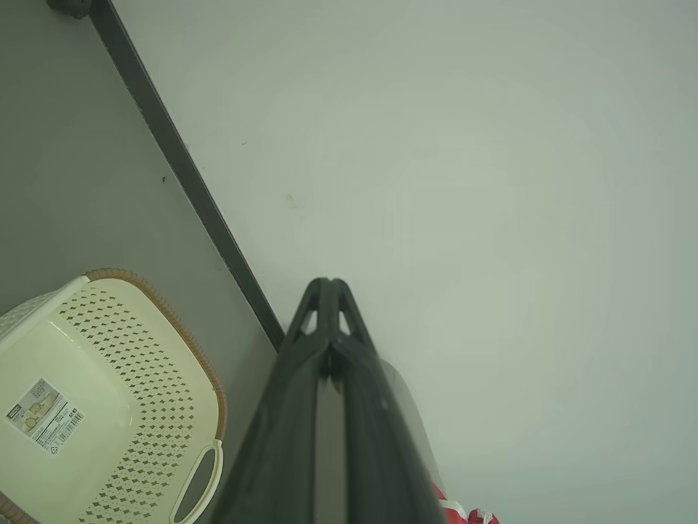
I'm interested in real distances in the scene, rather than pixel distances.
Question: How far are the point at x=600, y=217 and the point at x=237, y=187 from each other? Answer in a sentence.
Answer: They're about 62.3 centimeters apart.

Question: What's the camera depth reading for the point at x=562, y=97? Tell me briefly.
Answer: Approximately 52.3 centimeters.

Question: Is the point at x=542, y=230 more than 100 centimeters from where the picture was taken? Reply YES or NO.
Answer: NO

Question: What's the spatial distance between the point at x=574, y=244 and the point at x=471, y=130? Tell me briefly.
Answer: Around 26.3 centimeters, point to point.

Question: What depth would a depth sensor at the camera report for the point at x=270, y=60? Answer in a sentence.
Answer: I'd estimate 53.8 centimeters.

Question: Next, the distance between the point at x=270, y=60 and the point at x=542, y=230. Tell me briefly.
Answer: Around 51.8 centimeters, point to point.

